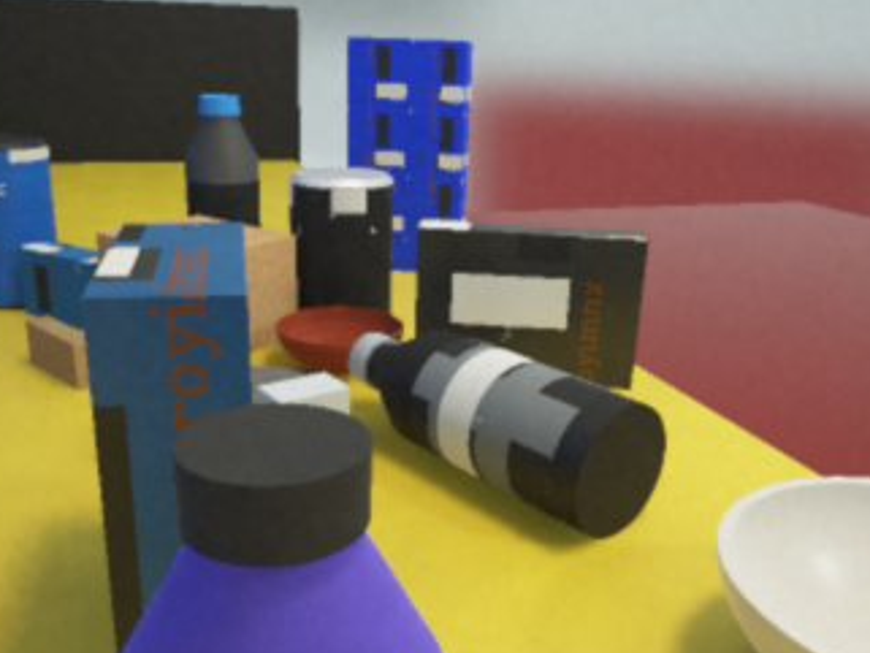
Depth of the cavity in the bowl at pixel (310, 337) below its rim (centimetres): 2.0 centimetres
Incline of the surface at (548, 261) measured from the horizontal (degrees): 90 deg
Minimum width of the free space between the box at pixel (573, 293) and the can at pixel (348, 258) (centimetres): 7.0 centimetres
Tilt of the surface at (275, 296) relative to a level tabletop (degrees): 90 deg
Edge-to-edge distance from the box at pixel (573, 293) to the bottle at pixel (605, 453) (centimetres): 4.5 centimetres
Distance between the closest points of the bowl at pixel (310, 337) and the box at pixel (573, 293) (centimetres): 0.8 centimetres
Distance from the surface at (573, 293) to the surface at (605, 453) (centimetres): 18.9 centimetres
